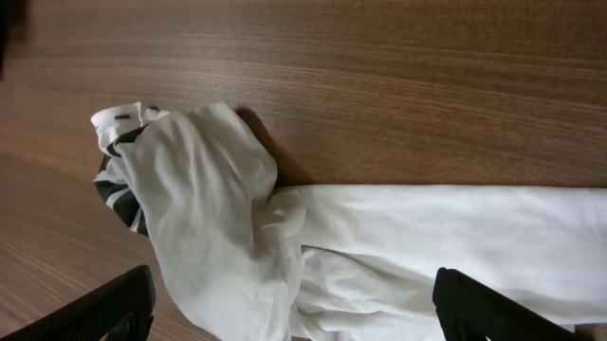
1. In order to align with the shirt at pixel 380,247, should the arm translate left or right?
right
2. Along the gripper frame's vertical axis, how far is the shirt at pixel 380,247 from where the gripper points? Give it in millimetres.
down: 86 mm
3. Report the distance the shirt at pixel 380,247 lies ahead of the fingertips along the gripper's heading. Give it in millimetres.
125 mm
